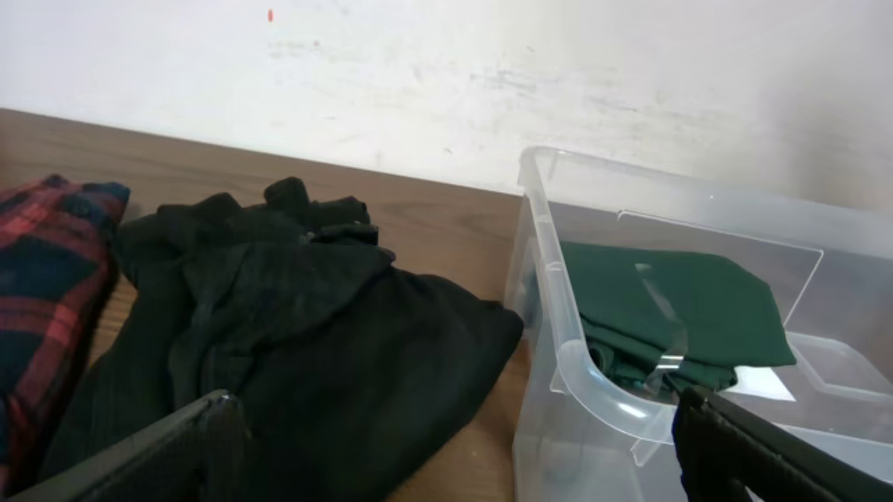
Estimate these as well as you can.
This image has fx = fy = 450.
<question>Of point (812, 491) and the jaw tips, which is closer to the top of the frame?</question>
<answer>the jaw tips</answer>
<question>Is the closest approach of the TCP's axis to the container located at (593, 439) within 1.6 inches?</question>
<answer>no</answer>
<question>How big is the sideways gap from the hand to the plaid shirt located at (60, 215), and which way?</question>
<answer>left 11.0 inches</answer>
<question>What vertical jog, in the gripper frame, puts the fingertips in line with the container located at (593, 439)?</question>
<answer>down 3.0 inches</answer>
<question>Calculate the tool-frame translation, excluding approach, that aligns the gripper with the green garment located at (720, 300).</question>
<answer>right 8.1 inches and down 4.3 inches</answer>
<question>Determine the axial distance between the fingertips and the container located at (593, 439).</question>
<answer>2.3 inches</answer>
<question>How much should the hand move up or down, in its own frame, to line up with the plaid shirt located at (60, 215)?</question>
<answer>down 1.8 inches</answer>
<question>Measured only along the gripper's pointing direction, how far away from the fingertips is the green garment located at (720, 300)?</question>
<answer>8.6 inches</answer>
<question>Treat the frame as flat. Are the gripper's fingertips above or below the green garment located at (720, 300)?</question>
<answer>below</answer>
